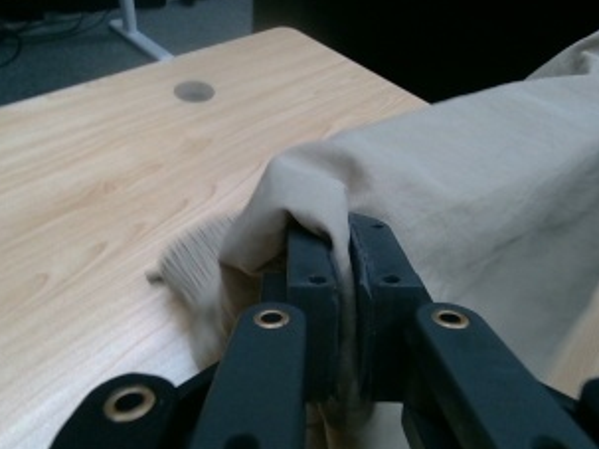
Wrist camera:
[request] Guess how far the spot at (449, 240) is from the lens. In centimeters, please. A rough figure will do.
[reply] About 13 centimeters.
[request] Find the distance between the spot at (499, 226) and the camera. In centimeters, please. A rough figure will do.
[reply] Depth: 14 centimeters.
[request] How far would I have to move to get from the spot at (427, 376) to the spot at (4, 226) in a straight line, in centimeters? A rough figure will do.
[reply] Around 40 centimeters.
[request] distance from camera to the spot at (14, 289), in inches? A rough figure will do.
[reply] It's 13 inches away.
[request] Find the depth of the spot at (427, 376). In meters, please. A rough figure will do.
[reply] Its depth is about 0.07 meters.
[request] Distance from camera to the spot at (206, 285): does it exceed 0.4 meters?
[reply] nope
